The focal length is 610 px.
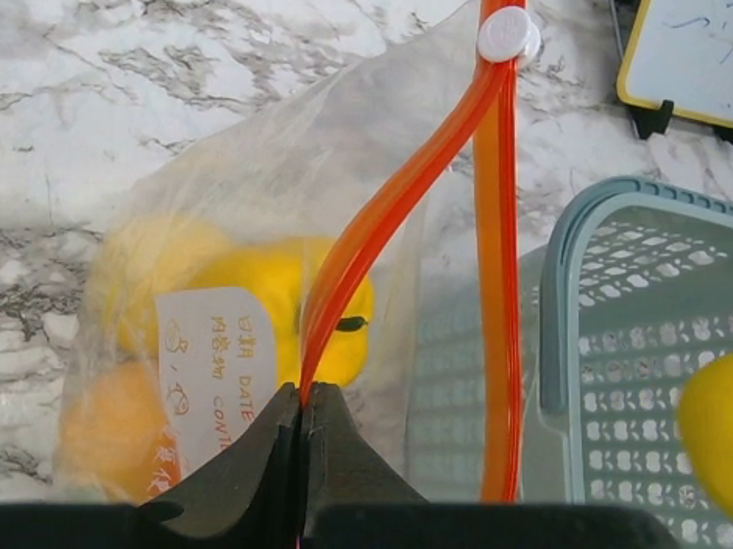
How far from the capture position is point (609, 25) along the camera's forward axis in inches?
25.77

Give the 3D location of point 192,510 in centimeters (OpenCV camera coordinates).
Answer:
(-2.1, 2.9, 7.1)

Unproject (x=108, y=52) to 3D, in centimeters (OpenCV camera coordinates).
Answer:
(-16.0, -13.7, 38.0)

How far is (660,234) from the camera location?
362 mm

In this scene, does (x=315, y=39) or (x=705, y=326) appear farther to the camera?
(x=315, y=39)

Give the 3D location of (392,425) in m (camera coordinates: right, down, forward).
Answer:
(0.017, 0.103, 0.412)

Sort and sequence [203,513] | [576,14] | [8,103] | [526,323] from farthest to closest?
[576,14] > [8,103] > [526,323] > [203,513]

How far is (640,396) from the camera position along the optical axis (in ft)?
1.46

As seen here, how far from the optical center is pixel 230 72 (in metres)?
0.42

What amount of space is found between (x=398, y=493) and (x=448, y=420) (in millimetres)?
295

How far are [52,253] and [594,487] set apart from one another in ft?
1.36

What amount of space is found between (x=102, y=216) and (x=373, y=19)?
0.27 metres

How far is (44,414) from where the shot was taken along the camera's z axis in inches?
12.34

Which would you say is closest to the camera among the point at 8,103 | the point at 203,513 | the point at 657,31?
the point at 203,513

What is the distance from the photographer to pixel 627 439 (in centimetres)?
44.9

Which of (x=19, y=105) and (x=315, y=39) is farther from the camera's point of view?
(x=315, y=39)

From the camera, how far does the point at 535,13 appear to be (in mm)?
599

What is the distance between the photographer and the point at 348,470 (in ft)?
0.29

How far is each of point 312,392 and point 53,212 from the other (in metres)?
0.27

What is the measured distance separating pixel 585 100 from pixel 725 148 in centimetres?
22.4

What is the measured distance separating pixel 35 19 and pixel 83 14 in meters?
0.03

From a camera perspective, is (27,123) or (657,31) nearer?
(27,123)

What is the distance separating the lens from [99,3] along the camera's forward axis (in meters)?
0.39
